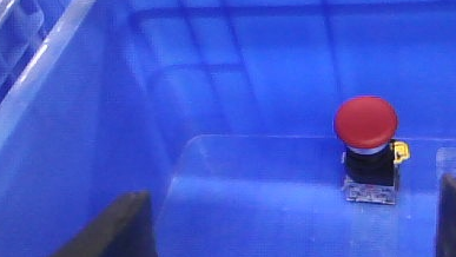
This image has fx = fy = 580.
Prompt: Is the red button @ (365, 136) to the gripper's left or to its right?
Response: Right

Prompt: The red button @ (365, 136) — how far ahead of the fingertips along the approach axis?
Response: 19.8 centimetres

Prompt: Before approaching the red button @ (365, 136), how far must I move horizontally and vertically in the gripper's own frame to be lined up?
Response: 4.5 centimetres to the right; 8.1 centimetres down

